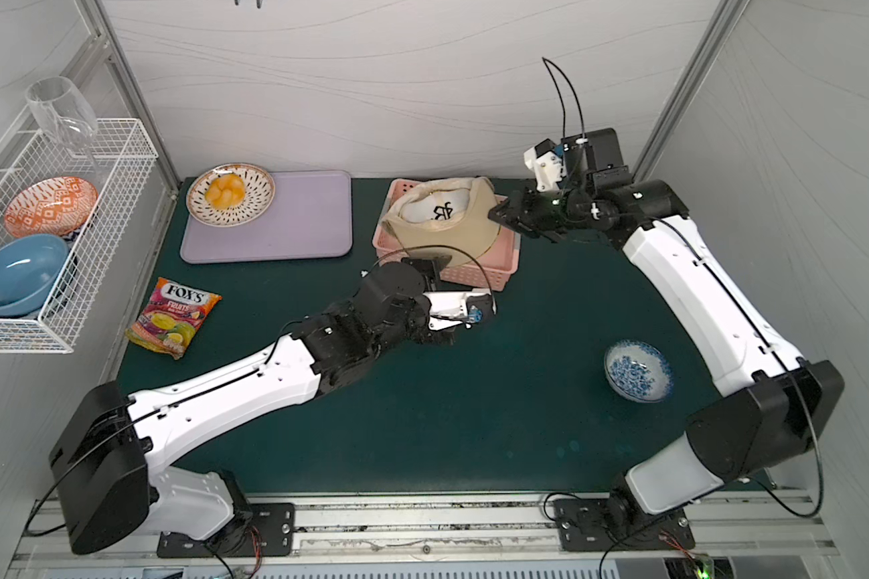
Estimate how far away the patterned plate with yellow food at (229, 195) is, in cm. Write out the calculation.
Actual span ≈ 20.4 cm
Opposite edges: (185, 195), (273, 195)
Span in the image = 273 - 185 = 88 px
Focal length ≈ 490 px
Depth = focal length * actual span / span in the image = 490 * 20.4 / 88 = 113.6 cm
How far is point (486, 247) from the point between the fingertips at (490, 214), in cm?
6.0
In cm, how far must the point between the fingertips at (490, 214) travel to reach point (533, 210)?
10.9
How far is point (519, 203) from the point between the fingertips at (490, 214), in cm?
11.0
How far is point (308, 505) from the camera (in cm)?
78.1
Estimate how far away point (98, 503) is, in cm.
40.4
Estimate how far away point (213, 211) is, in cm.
115.7
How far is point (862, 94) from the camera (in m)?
0.695
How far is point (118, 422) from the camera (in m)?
0.466
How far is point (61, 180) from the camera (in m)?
0.715
